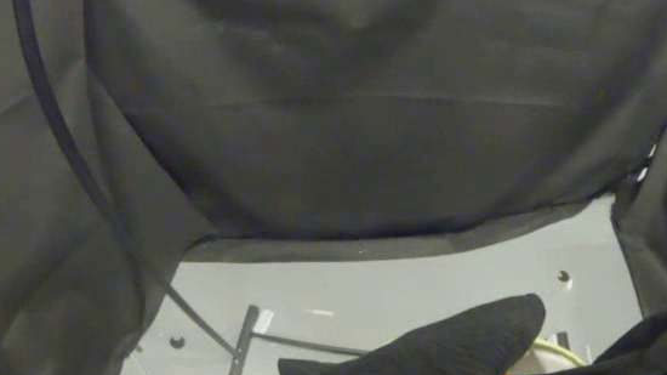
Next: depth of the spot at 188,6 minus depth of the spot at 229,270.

About -402 millimeters.

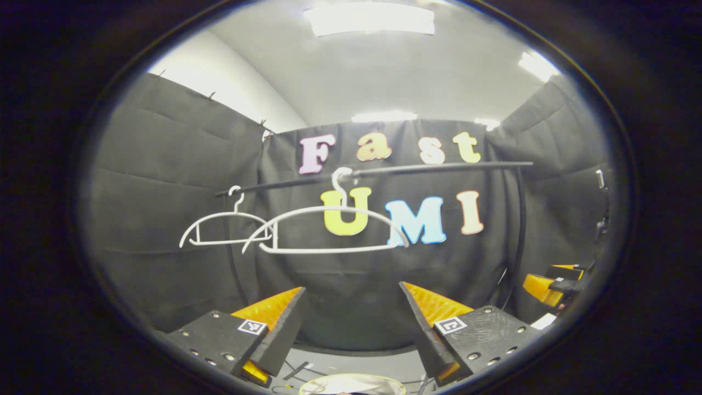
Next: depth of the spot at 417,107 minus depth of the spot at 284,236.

About 1646 millimeters.

